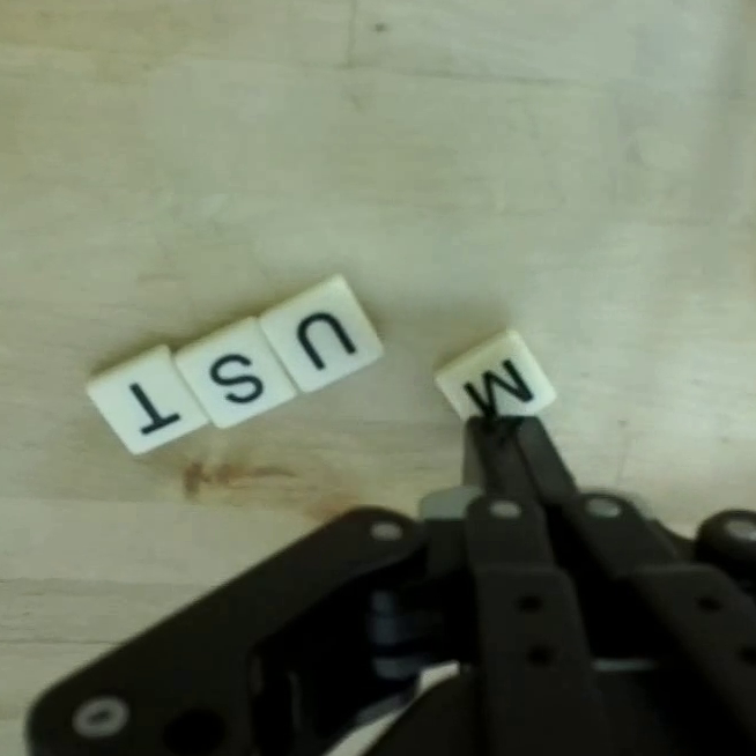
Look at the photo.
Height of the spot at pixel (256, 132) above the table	0.0 cm
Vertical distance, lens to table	15.2 cm
